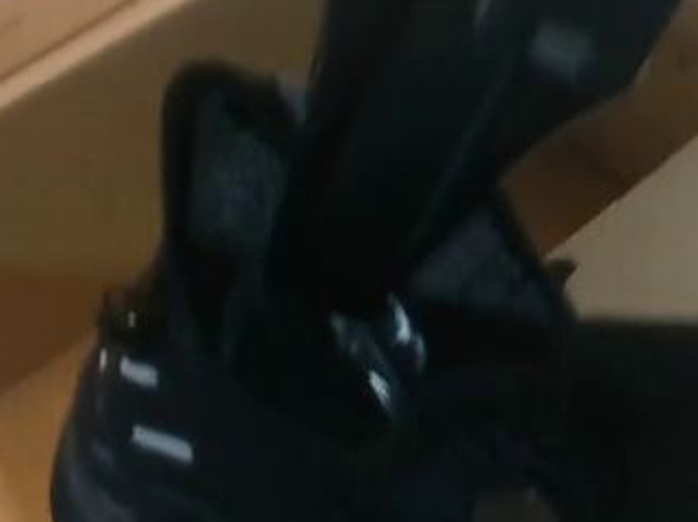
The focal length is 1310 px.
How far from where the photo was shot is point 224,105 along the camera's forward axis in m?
0.217

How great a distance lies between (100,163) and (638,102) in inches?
9.07

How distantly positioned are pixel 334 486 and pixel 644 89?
0.389 metres

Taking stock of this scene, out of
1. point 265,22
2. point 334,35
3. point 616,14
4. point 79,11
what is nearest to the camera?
point 616,14

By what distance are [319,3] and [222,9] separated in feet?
0.176

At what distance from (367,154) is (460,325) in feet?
0.120

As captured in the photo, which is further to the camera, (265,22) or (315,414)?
(265,22)

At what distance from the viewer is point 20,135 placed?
0.528 metres

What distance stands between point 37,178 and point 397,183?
34.7 centimetres

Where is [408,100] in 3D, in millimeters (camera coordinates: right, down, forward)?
(9, -25, 209)

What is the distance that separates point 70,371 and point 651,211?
0.269m

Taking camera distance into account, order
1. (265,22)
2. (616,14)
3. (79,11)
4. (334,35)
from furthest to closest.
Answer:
(79,11) → (265,22) → (334,35) → (616,14)

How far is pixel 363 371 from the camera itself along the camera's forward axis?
234 mm

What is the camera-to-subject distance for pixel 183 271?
0.750 ft

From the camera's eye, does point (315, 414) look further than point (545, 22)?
Yes

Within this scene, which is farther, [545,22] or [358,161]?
[358,161]

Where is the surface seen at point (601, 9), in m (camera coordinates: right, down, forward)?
(0.034, -0.034, 0.177)

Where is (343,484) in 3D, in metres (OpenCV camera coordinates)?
(-0.001, 0.037, 0.215)

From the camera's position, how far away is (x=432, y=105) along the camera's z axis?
20.9 cm

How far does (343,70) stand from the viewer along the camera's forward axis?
0.209 meters

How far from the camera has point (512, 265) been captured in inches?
8.89

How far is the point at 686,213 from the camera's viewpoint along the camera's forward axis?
1.544ft

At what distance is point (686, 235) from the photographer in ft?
1.573
